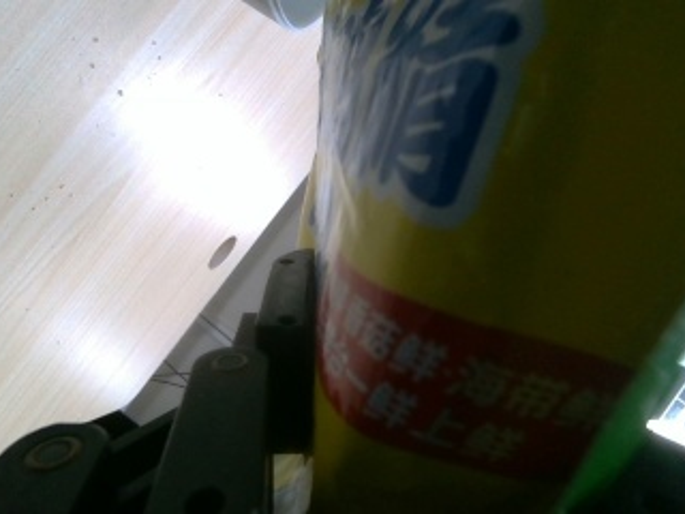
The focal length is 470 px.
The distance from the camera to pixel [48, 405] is 34.0 centimetres.
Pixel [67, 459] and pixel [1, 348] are 25.7 centimetres apart.
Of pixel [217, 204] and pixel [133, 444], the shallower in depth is pixel [133, 444].
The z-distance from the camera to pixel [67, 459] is 5.9 centimetres.
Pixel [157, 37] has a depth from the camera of 22.9 centimetres.
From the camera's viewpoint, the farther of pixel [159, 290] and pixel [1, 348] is pixel [159, 290].
